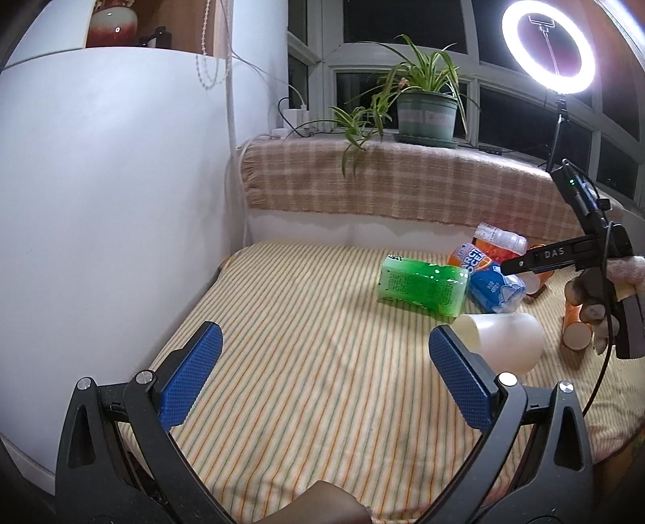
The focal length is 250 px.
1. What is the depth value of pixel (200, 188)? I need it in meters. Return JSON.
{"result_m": 0.387}
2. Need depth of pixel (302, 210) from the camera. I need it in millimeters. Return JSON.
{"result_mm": 479}
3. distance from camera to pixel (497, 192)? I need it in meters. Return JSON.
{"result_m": 0.362}
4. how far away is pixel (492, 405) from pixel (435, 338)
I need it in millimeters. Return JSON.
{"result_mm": 46}
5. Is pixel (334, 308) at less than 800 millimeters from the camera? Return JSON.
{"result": true}
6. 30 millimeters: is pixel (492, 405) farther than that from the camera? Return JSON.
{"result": true}
